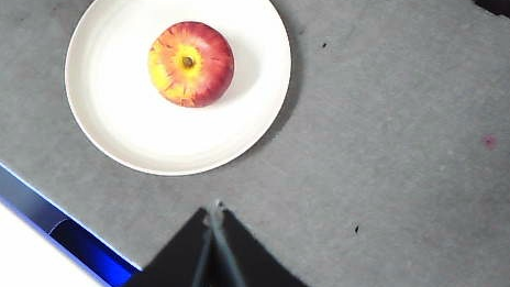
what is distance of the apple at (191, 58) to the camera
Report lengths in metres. Roughly 0.396 meters.
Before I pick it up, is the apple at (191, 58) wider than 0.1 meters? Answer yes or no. no
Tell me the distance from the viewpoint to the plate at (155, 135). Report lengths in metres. Depth: 0.435 meters.
